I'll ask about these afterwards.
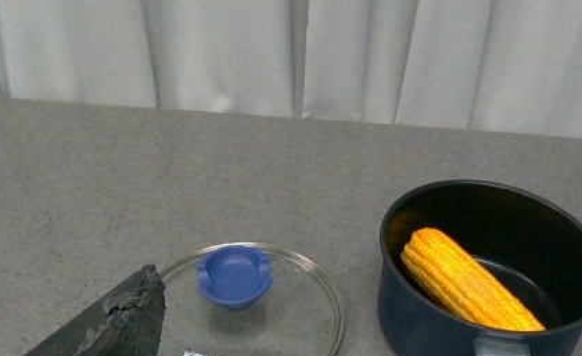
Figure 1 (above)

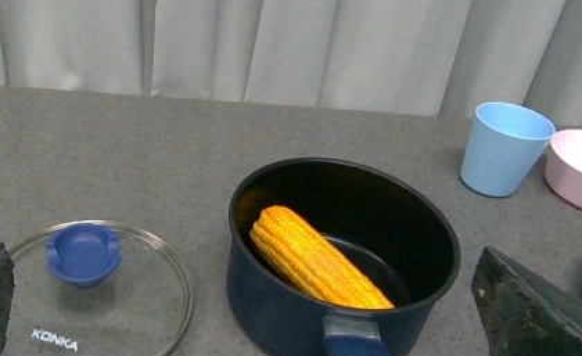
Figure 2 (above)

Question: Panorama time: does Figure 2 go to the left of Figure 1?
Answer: No.

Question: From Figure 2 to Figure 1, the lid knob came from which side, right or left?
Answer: Left.

